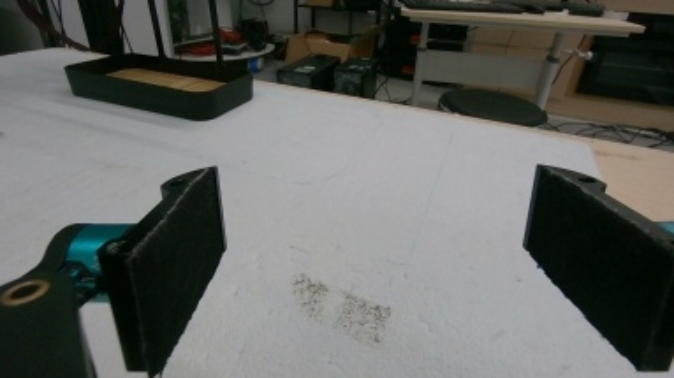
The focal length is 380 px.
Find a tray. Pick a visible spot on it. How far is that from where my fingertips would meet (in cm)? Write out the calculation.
Where the fingertips would meet: at (364, 194), depth ≈ 11.2 cm
Tray: at (159, 94), depth ≈ 38.2 cm
Ahead = object depth - fingertip depth = 38.2 - 11.2 = 27.0 cm
Right of the fingertips ≈ -18.4 cm
Down from the fingertips ≈ -8.5 cm
Total distance = sqrt(ahead^2 + right^2 + down^2) = sqrt(27.0^2 + (-18.4)^2 + (-8.5)^2) = 33.8 cm
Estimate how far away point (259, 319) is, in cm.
17.6
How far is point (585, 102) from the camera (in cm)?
225.5
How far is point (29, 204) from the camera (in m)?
0.246
